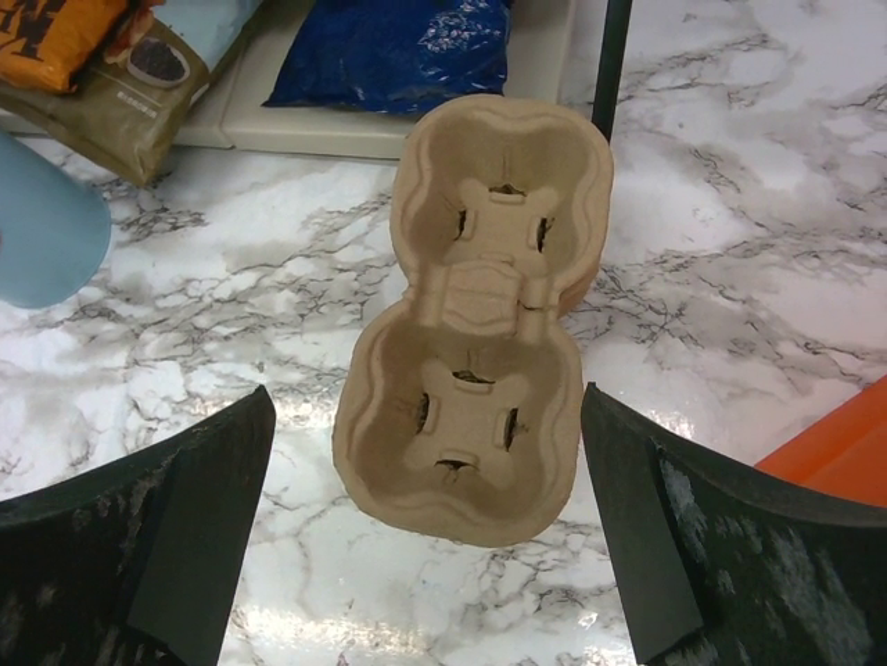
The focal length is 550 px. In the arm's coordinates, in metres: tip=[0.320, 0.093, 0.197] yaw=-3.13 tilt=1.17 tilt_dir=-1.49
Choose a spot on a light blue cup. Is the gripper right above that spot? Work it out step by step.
Light blue cup: at (53, 218)
Spot straight below the gripper: (476, 450)
Offset right in the picture ~ -0.275 m
Offset up in the picture ~ 0.154 m
Picture right, in the arm's axes = (cos(yaw), sin(yaw)) = (cos(-3.13), sin(-3.13)) = (-1.000, -0.012)
Picture up, in the arm's axes = (-sin(yaw), cos(yaw)) = (0.012, -1.000)
Move = offset right * picture right + offset up * picture up = -0.275 * (-1.000, -0.012) + 0.154 * (0.012, -1.000) = (0.277, -0.151) m
Goal = tip + move = (0.320, 0.093) + (0.277, -0.151) = (0.597, -0.058) m
Length of the move = sqrt(0.277**2 + (-0.151)**2) = 0.315 m
Lined up (within 0.02 m)? 0.315 >= 0.02, so no
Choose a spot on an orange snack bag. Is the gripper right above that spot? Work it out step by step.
Orange snack bag: at (47, 35)
Spot straight below the gripper: (476, 450)
Offset right in the picture ~ -0.268 m
Offset up in the picture ~ 0.265 m
Picture right, in the arm's axes = (cos(yaw), sin(yaw)) = (cos(-3.13), sin(-3.13)) = (-1.000, -0.012)
Picture up, in the arm's axes = (-sin(yaw), cos(yaw)) = (0.012, -1.000)
Move = offset right * picture right + offset up * picture up = -0.268 * (-1.000, -0.012) + 0.265 * (0.012, -1.000) = (0.271, -0.262) m
Goal = tip + move = (0.320, 0.093) + (0.271, -0.262) = (0.591, -0.169) m
Length of the move = sqrt(0.271**2 + (-0.262)**2) = 0.377 m
Lined up (within 0.02 m)? 0.377 >= 0.02, so no
